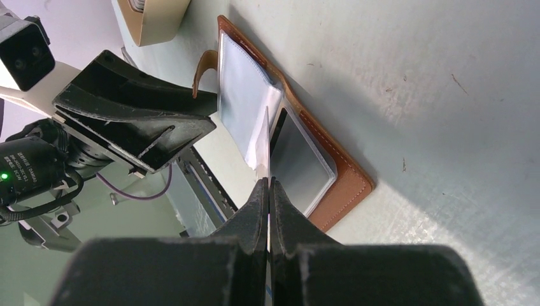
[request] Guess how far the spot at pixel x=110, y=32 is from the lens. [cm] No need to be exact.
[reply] 69 centimetres
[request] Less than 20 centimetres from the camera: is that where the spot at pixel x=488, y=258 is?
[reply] yes
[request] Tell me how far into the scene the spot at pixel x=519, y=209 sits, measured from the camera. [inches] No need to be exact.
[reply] 4 inches
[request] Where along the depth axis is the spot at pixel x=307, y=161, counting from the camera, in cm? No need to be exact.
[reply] 16 centimetres
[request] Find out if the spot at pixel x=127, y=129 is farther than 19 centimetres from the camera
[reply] yes
